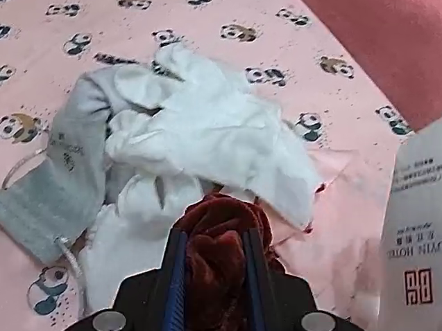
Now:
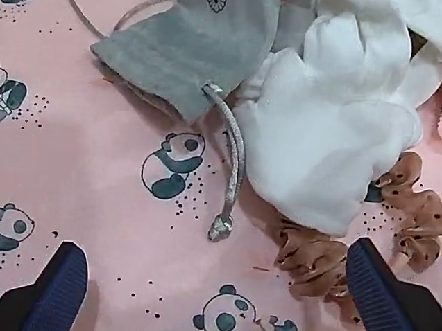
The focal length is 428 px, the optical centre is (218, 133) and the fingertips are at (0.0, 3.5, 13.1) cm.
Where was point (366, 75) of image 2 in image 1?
[167, 222]
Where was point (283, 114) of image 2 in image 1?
[108, 257]
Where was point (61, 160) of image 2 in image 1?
out of view
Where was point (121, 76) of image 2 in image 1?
[6, 229]
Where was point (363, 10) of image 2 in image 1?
[160, 173]
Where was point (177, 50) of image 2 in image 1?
[43, 206]
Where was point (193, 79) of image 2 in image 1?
[49, 234]
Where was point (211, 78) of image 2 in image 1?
[61, 232]
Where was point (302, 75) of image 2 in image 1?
[120, 226]
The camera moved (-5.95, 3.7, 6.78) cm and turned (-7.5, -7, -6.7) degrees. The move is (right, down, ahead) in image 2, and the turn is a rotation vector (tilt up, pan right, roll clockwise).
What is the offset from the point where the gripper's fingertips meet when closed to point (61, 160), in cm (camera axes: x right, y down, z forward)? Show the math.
Same point in image 1: out of view, so can't triangulate
Depth ≈ 16.8 cm
Right of the camera ≈ -6.5 cm
Down from the camera ≈ 1.1 cm
From the fingertips = (right, down, depth) - fingertips = (-6.5, 1.1, 16.8) - (0.0, 3.5, 13.1) = (-6.5, -2.4, 3.7) cm
If I closed now, would that point be between the fingertips? no
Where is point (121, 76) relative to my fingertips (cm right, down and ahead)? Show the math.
Same point in image 1: (6, 229)
Lens distortion: too large to triangulate
Depth ≈ 17.7 cm
Right of the camera = (x - centre x) · depth / focal length = (121 - 218) · 17.7 / 428 = -4.0 cm
Down from the camera = (y - centre y) · depth / focal length = (76 - 133) · 17.7 / 428 = -2.4 cm
From the fingertips = (right, down, depth) - fingertips = (-4.0, -2.4, 17.7) - (0.0, 3.5, 13.1) = (-4.0, -5.9, 4.6) cm
If I closed now, would that point be between the fingertips? no
